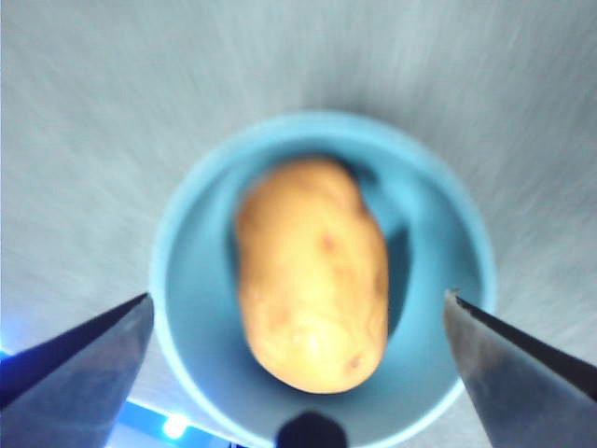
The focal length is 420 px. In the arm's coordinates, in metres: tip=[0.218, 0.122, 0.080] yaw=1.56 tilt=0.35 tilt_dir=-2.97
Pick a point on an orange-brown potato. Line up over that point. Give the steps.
Orange-brown potato: at (313, 272)
Spot straight below the gripper: (307, 297)
Offset right in the image ≈ 0.002 m
Offset up in the image ≈ 0.009 m
Image right, in the arm's axes = (cos(yaw), sin(yaw)) = (cos(1.56), sin(1.56)) = (0.011, 1.000)
Image up, in the arm's axes = (-sin(yaw), cos(yaw)) = (-1.000, 0.011)
Move = offset right * image right + offset up * image up = 0.002 * (0.011, 1.000) + 0.009 * (-1.000, 0.011) = (-0.009, 0.002) m
Goal = tip + move = (0.218, 0.122) + (-0.009, 0.002) = (0.209, 0.124) m
Distance to move = sqrt((-0.009)^2 + 0.002^2) = 0.009 m
Lined up already (within 0.02 m)? 0.009 < 0.02, so yes
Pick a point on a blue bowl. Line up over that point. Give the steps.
Blue bowl: at (191, 243)
Spot straight below the gripper: (307, 297)
Offset right in the image ≈ -0.049 m
Offset up in the image ≈ 0.016 m
Image right, in the arm's axes = (cos(yaw), sin(yaw)) = (cos(1.56), sin(1.56)) = (0.011, 1.000)
Image up, in the arm's axes = (-sin(yaw), cos(yaw)) = (-1.000, 0.011)
Move = offset right * image right + offset up * image up = -0.049 * (0.011, 1.000) + 0.016 * (-1.000, 0.011) = (-0.017, -0.049) m
Goal = tip + move = (0.218, 0.122) + (-0.017, -0.049) = (0.201, 0.073) m
Distance to move = sqrt((-0.017)^2 + (-0.049)^2) = 0.052 m
Lined up already (within 0.02 m)? 0.052 >= 0.02, so no
